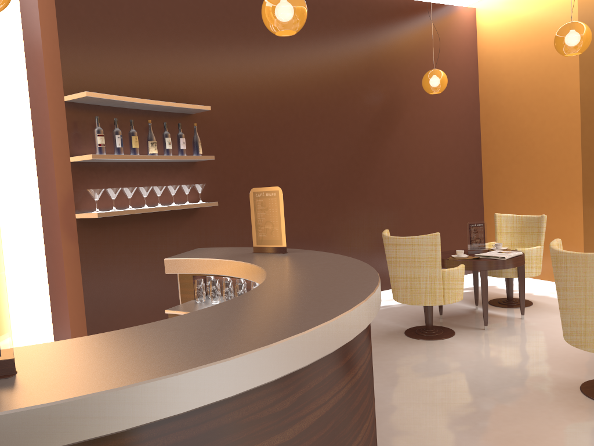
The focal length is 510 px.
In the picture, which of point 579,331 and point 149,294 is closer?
point 579,331

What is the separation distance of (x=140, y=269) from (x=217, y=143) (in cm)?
146

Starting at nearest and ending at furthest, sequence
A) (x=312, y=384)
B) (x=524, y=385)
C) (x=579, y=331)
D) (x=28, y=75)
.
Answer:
1. (x=312, y=384)
2. (x=579, y=331)
3. (x=524, y=385)
4. (x=28, y=75)

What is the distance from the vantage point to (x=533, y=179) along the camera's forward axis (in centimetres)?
657

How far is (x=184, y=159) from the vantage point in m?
4.47

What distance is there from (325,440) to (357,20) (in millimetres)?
5617

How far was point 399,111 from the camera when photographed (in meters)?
6.61

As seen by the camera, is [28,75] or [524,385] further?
[28,75]

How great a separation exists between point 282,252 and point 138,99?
6.08ft

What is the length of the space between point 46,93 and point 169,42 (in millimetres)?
1307

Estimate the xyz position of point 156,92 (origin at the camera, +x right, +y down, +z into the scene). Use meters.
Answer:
(-1.23, -1.15, 4.51)

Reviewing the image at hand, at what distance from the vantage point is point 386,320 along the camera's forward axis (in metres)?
5.56

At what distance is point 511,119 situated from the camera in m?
6.79

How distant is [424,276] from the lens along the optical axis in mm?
4612

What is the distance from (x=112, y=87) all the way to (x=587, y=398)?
4139 millimetres

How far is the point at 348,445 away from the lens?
1.76m

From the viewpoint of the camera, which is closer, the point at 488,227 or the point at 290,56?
the point at 290,56

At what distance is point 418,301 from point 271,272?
2.53 m

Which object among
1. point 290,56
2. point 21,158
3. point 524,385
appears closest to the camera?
point 524,385

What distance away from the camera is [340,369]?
1715 millimetres

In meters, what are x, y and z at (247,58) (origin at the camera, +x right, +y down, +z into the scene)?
(-0.51, -1.69, 5.31)

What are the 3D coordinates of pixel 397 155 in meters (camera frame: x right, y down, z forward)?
(1.30, -0.86, 6.62)

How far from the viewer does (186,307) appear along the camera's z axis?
10.2ft
